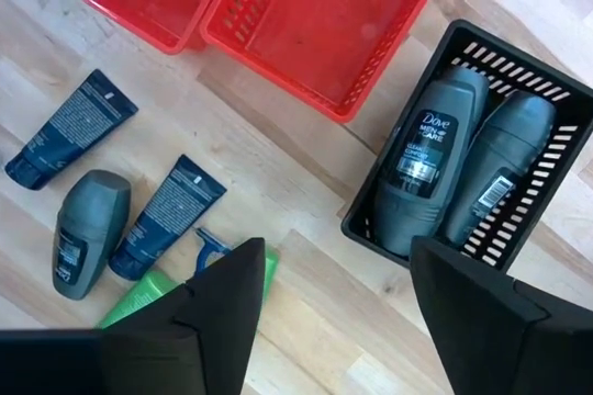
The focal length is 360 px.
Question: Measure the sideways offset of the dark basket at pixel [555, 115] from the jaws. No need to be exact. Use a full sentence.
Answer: Seen from the wrist camera, the dark basket is offset from the fingertips by 15 cm right.

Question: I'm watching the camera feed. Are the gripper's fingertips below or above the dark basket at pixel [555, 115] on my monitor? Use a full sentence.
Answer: In the picture, the gripper's fingertips are below the dark basket at pixel [555, 115].

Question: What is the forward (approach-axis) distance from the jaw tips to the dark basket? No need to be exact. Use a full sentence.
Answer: The remaining forward travel before the fingers are even with the dark basket is 14 cm.

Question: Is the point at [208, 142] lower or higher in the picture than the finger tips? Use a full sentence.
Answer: The point at [208, 142] is higher in the picture.

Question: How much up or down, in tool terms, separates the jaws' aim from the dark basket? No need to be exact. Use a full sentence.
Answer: To bring the jaws onto the dark basket vertically in the wrist view, the gripper should travel 2 cm up.

